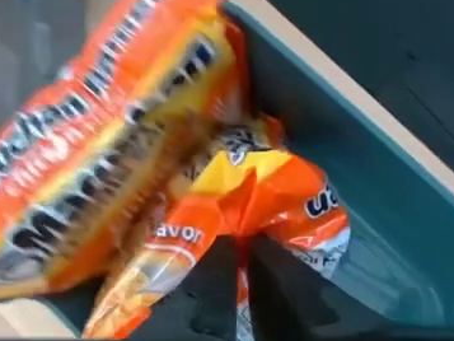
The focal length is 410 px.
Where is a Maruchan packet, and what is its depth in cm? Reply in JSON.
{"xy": [22, 230], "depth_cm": 11.7}
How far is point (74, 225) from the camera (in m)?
0.126
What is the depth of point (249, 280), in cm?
9.5
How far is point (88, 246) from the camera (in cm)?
13.4
